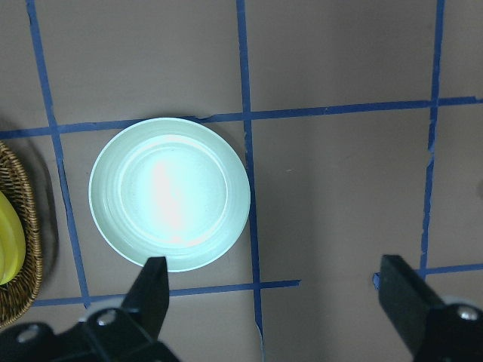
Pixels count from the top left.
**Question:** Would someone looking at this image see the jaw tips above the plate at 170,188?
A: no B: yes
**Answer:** A

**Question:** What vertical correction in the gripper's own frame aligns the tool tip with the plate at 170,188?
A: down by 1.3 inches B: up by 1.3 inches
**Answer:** A

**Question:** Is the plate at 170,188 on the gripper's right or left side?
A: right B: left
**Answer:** B

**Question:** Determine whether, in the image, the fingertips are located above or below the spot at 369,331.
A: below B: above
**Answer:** B

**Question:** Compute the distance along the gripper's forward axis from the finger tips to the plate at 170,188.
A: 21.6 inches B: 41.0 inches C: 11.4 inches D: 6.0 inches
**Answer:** C

